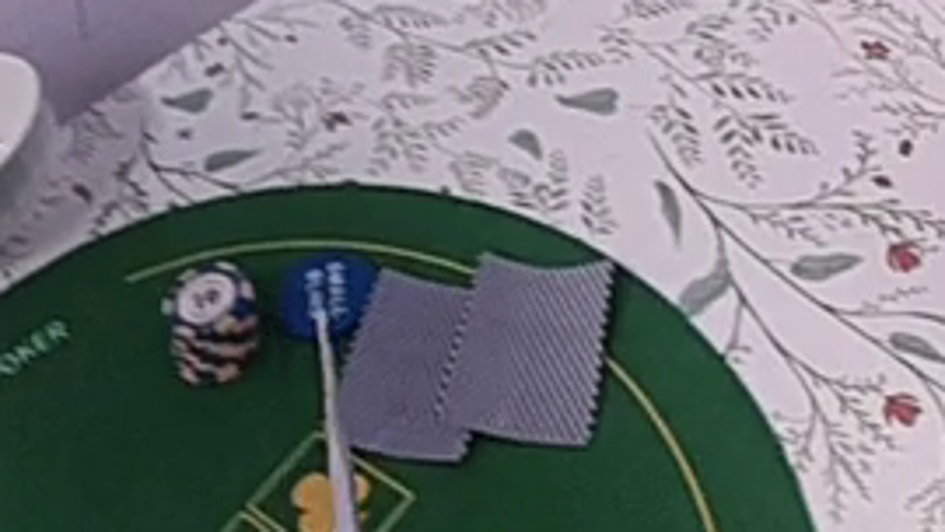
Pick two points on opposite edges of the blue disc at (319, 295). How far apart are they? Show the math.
Actual span ≈ 4.1 cm
Edges: (281, 295), (369, 295)
Apparent span = 369 − 281 = 88 px
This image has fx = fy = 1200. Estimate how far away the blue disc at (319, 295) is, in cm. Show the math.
Depth = focal length × actual span ÷ apparent span = 1200 × 4.1 ÷ 88 = 55.9 cm
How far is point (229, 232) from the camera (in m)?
0.577
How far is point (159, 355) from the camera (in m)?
0.539
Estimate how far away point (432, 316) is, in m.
0.505
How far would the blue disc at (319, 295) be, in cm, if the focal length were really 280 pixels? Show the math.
Depth = focal length × actual span ÷ apparent span = 280 × 4.1 ÷ 88 = 13.0 cm
